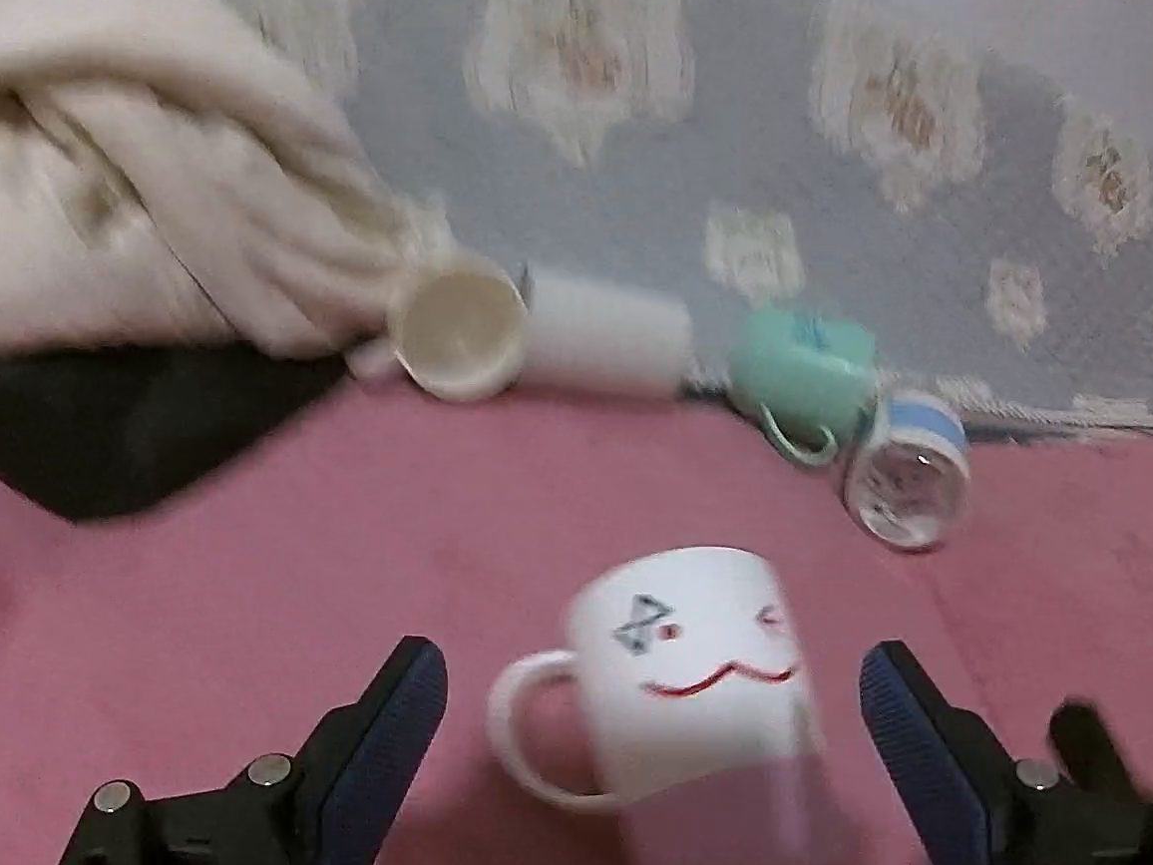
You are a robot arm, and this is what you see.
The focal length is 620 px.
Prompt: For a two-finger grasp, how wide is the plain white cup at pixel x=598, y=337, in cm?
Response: 7.1

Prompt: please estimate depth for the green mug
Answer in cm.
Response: 38.5

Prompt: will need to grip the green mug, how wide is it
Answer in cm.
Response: 9.6

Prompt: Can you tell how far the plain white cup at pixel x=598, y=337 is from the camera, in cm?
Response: 36.5

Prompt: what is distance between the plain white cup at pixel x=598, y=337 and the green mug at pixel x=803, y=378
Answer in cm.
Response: 13.3

